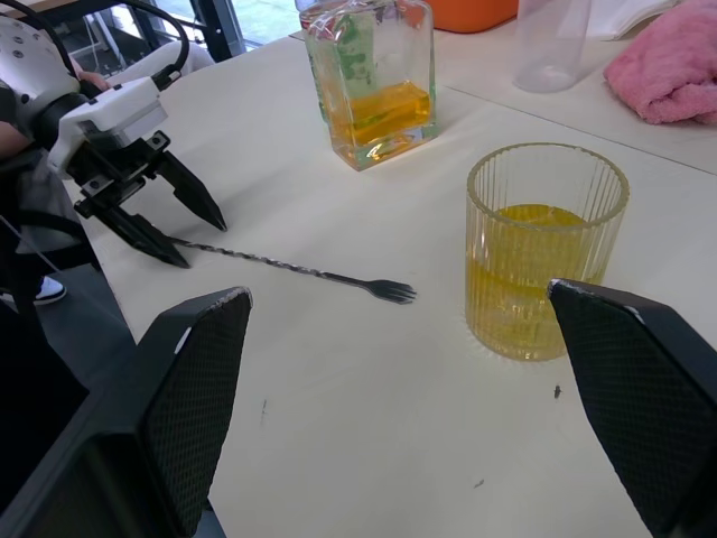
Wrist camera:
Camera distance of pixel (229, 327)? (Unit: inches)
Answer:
3.4 in
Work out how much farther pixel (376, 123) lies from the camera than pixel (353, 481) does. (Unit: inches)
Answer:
6.9 in
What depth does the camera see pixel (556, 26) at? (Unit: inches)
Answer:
16.2 in
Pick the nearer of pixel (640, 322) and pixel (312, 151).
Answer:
Pixel (640, 322)
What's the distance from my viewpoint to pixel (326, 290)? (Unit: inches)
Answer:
11.8 in
